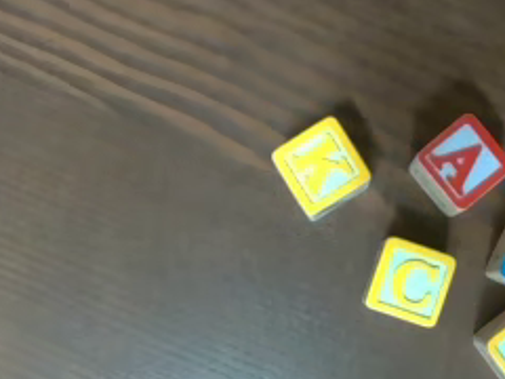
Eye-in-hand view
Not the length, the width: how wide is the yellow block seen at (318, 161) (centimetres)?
Width-wise, the yellow block seen at (318, 161) comes in at 3.0 cm.

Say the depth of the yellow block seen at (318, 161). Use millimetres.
The yellow block seen at (318, 161) sits 272 mm from the camera.

